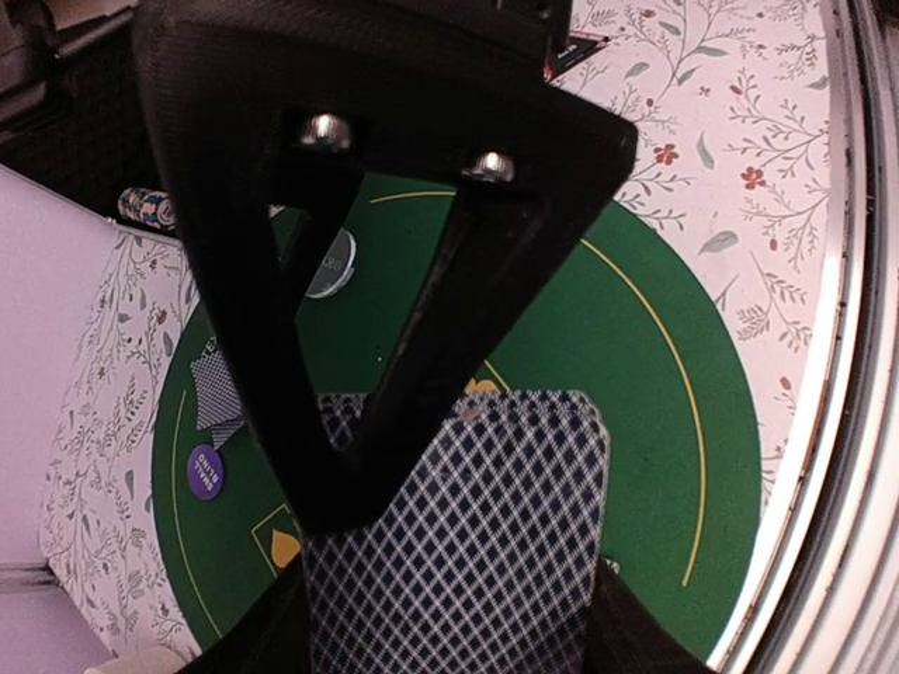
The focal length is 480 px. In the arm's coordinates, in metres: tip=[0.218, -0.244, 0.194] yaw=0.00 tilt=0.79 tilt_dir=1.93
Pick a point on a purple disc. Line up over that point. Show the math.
Purple disc: pixel (204, 464)
Going straight down, the gripper lands at: (447, 573)
Offset right in the image: about -0.281 m
Offset up in the image: about 0.016 m
Image right, in the arm's axes = (cos(yaw), sin(yaw)) = (cos(0.00), sin(0.00)) = (1.000, 0.000)
Image up, in the arm's axes = (-sin(yaw), cos(yaw)) = (0.000, 1.000)
Move = offset right * image right + offset up * image up = -0.281 * (1.000, 0.000) + 0.016 * (0.000, 1.000) = (-0.281, 0.016) m
New position = tip + move = (0.218, -0.244) + (-0.281, 0.016) = (-0.063, -0.228) m
Distance to move = sqrt((-0.281)^2 + 0.016^2) = 0.281 m
Lined up before moving (within 0.02 m)? 0.281 >= 0.02, so no
